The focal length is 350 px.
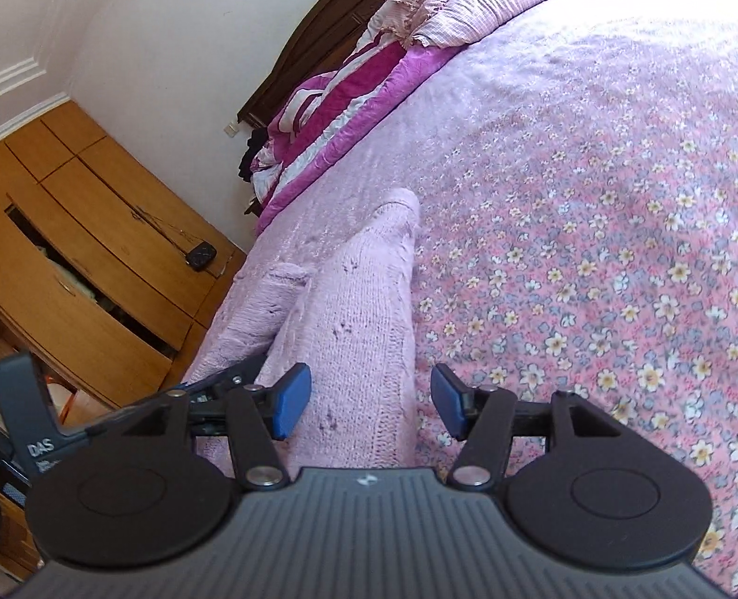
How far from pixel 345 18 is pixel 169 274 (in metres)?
1.893

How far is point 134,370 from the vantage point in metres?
1.574

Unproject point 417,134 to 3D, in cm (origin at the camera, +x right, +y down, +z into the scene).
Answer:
(8.4, -28.3, 55.4)

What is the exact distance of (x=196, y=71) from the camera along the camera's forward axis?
1708 millimetres

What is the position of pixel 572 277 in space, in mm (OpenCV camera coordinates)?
(99, -10, 150)

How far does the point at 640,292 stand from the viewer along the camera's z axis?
116mm

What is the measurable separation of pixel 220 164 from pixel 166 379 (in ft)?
4.825

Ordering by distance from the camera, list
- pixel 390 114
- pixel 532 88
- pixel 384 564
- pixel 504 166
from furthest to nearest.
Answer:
pixel 390 114 > pixel 532 88 > pixel 504 166 > pixel 384 564

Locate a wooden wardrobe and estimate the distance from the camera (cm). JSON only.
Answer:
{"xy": [89, 257], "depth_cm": 157.6}

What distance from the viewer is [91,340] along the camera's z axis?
143.3 cm

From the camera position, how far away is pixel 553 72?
322mm

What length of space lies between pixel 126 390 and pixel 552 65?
2107 millimetres

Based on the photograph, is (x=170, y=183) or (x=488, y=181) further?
(x=170, y=183)

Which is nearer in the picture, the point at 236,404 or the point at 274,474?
the point at 274,474

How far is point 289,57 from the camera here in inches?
62.61

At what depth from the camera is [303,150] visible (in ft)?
4.979

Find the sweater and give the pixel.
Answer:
(361, 324)

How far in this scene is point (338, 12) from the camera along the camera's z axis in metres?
1.397

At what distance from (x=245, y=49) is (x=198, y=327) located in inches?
69.62
